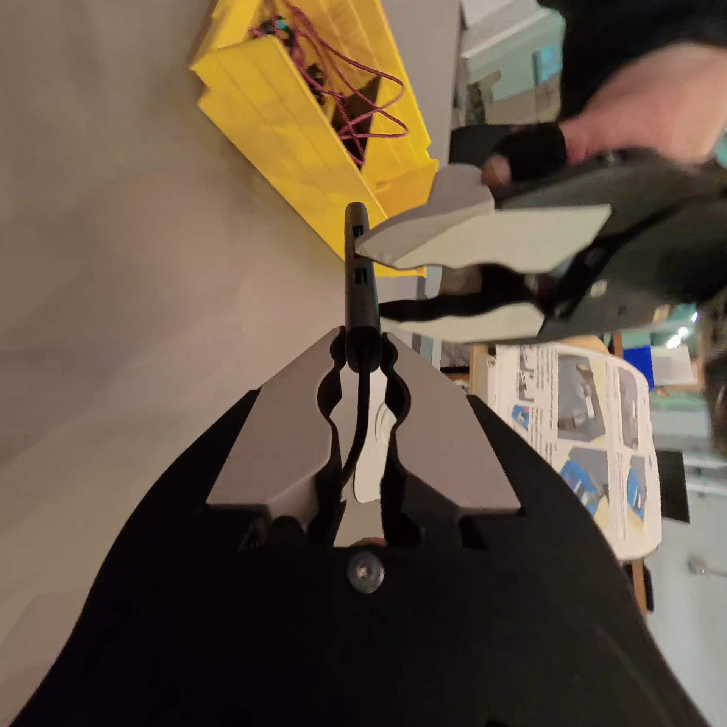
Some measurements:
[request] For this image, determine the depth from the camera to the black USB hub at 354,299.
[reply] 12.7 cm
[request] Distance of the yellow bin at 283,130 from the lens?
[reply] 25.7 cm
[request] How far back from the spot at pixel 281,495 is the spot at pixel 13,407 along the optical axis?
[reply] 10.0 cm
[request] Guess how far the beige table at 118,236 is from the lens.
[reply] 20.8 cm
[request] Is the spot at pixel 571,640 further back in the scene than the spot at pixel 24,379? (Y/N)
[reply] N
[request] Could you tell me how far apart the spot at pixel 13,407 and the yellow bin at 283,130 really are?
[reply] 26.8 cm
